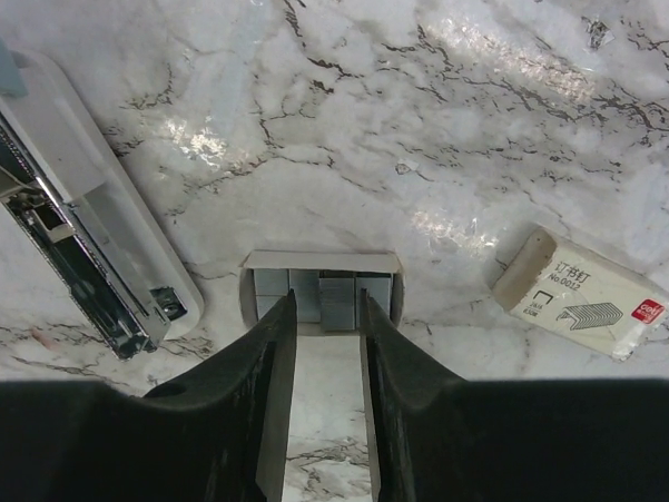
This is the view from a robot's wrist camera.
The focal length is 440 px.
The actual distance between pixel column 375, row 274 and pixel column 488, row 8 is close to 0.09m.
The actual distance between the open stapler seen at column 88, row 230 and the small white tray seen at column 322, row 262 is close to 0.07m.
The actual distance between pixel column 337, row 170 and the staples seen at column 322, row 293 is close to 0.04m.
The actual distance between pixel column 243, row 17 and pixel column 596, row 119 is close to 0.12m.
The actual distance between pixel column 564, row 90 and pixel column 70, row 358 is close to 0.22m.
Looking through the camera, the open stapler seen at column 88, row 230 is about 0.13m away.
